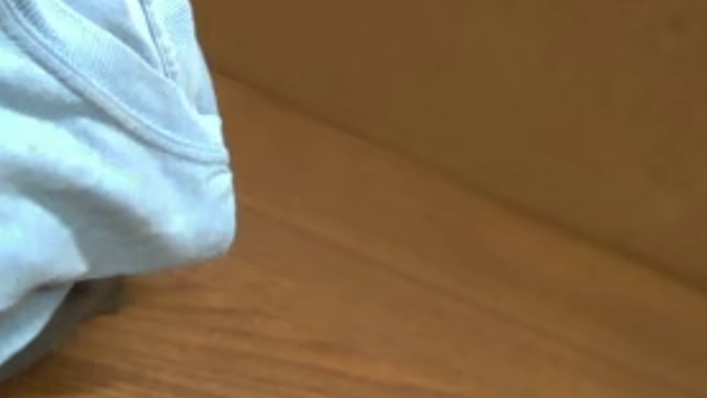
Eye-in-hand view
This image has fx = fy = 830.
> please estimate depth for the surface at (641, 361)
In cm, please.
The estimated depth of the surface at (641, 361) from the camera is 55.6 cm.
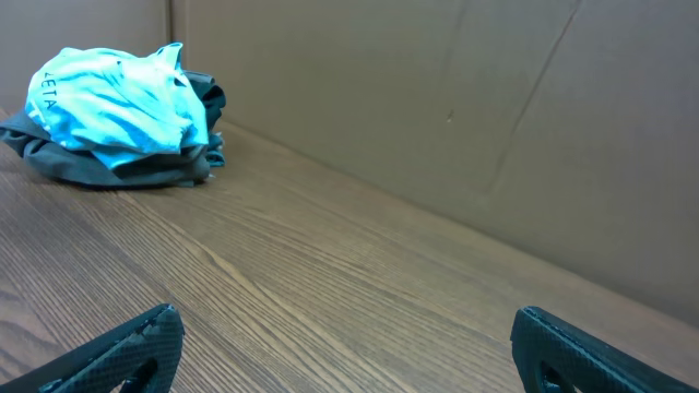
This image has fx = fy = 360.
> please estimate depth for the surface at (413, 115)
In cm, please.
The estimated depth of the surface at (413, 115) from the camera is 61.9 cm.
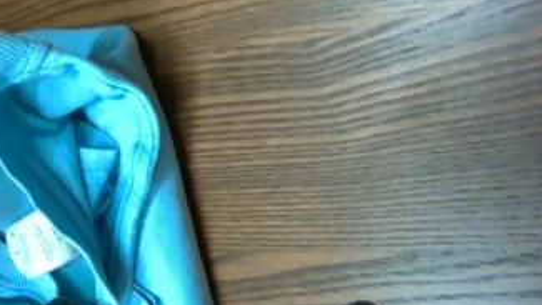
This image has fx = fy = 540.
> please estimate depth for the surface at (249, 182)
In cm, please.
The estimated depth of the surface at (249, 182) from the camera is 24.6 cm.
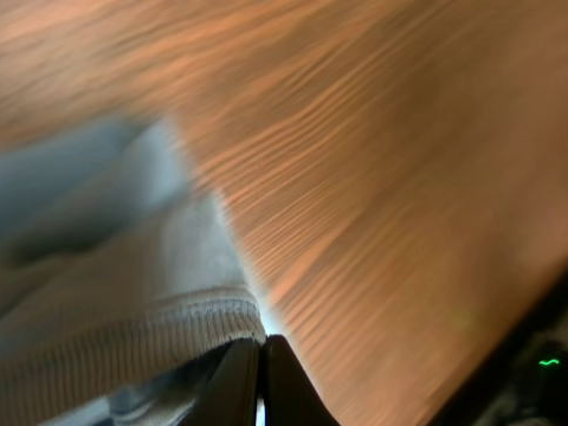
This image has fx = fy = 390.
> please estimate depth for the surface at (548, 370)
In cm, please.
The estimated depth of the surface at (548, 370) from the camera is 30.9 cm.
